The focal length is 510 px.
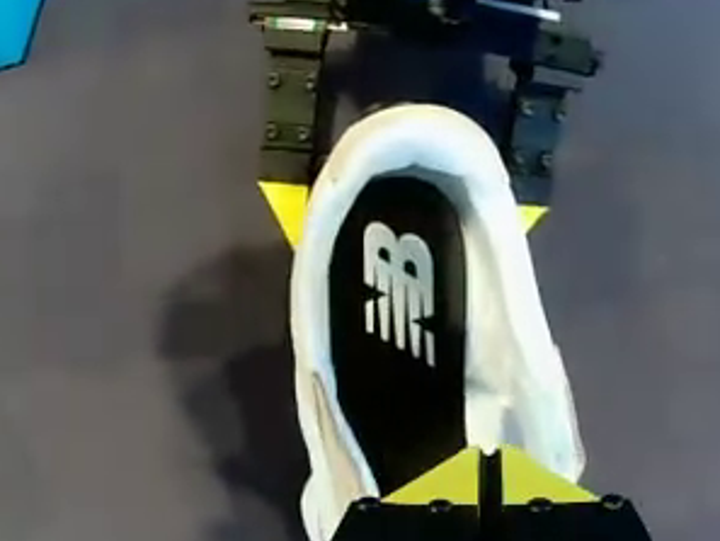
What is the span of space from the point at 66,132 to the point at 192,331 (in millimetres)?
142

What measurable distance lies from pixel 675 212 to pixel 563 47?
0.492 feet

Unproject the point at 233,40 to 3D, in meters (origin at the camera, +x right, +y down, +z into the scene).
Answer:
(-0.077, -0.126, 0.264)

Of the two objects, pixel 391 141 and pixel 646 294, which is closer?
pixel 391 141

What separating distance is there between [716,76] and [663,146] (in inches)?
3.03

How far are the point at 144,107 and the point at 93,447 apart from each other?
0.613 ft

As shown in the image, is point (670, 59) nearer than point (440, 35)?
No

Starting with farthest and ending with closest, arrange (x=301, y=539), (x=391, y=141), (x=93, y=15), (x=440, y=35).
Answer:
(x=93, y=15) → (x=301, y=539) → (x=440, y=35) → (x=391, y=141)

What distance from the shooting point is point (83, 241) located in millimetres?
258

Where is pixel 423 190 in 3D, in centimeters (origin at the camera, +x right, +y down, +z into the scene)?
(2.6, -3.3, 21.1)

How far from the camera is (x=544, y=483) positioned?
91mm

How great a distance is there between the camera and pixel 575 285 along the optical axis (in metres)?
0.25

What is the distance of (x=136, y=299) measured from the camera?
10.06 inches

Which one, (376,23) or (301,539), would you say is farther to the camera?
(301,539)

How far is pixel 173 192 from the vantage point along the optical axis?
0.849 ft

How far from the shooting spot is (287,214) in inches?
7.96

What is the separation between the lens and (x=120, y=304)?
0.838 feet

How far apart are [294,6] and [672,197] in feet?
0.75

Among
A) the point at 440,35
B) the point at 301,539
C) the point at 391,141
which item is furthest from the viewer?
the point at 301,539

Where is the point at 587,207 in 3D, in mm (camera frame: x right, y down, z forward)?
(121, -34, 255)

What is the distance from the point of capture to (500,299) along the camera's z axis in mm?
176

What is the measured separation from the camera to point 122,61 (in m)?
0.27

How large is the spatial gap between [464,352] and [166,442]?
0.17 m
